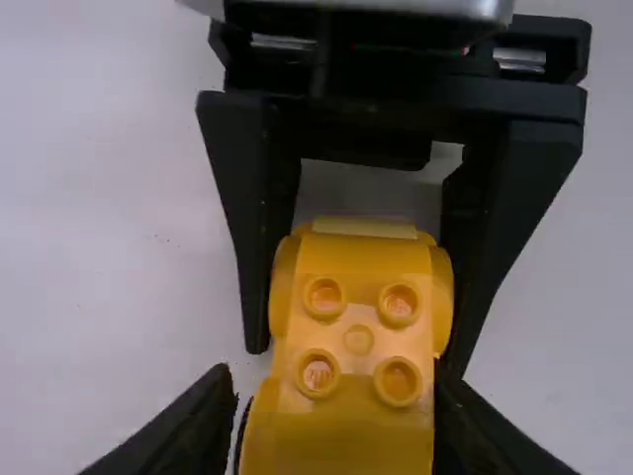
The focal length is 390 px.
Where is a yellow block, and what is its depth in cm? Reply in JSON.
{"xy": [361, 306], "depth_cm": 9.1}
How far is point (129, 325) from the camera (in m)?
0.148
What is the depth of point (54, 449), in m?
0.130
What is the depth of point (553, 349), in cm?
13.8
